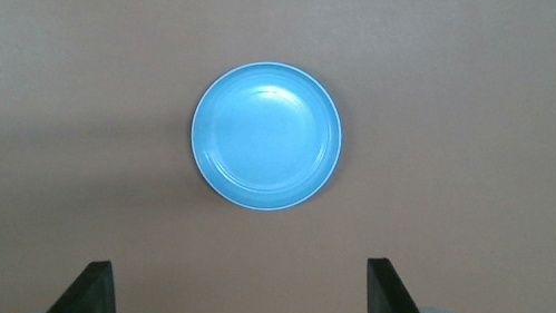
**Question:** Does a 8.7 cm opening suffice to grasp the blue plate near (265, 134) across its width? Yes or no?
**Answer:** No.

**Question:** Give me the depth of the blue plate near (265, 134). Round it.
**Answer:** 23 in.

